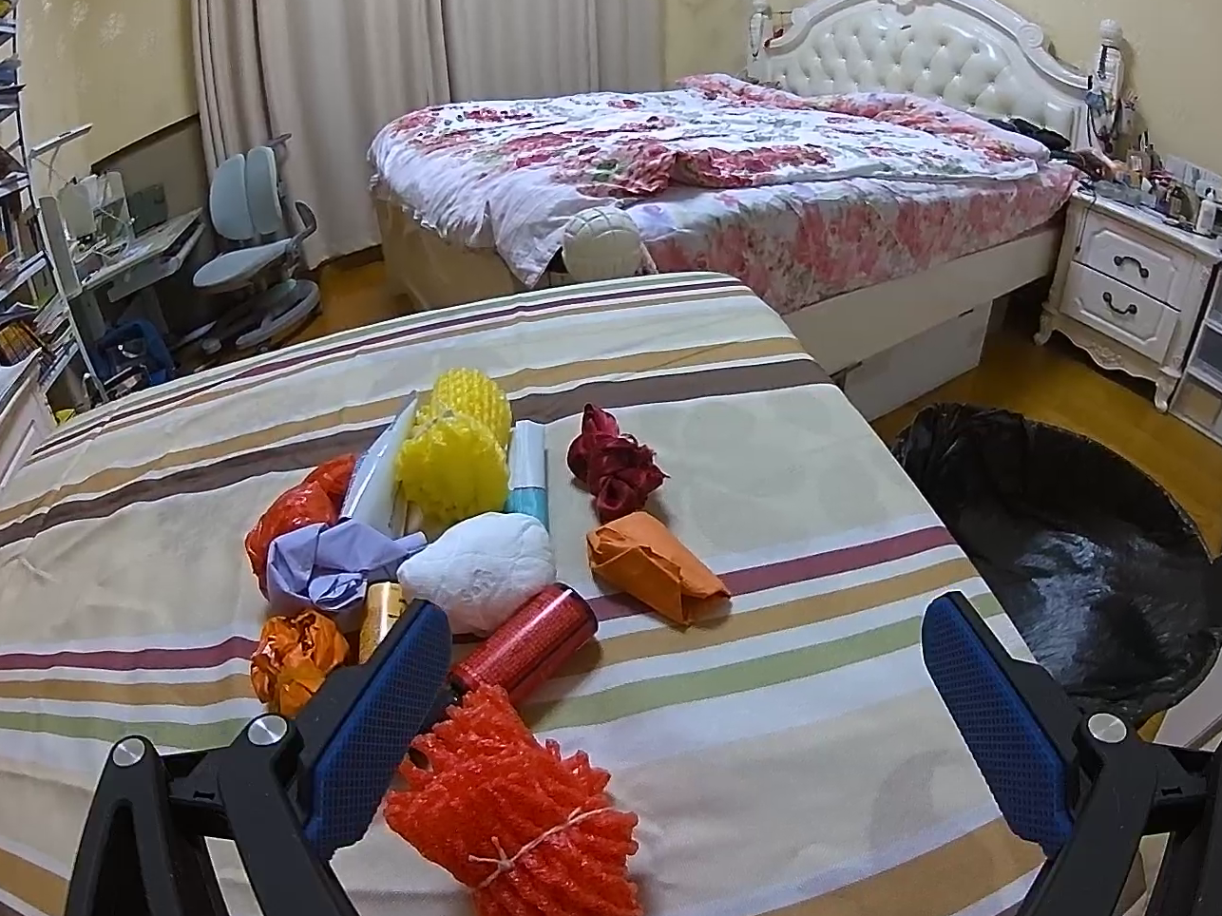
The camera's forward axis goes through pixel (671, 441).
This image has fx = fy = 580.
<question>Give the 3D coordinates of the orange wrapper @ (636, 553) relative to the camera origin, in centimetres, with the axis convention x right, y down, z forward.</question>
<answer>(-1.7, 4.0, 20.9)</answer>
